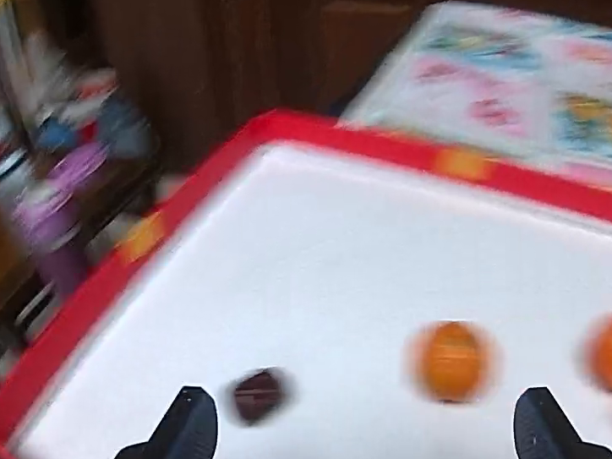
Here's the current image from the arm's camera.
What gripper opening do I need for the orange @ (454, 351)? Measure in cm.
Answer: 3.1 centimetres
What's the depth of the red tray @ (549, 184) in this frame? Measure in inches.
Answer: 11.8 inches
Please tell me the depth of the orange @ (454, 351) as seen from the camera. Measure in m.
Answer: 0.196 metres
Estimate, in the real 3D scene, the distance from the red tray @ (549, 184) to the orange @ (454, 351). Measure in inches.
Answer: 6.0 inches
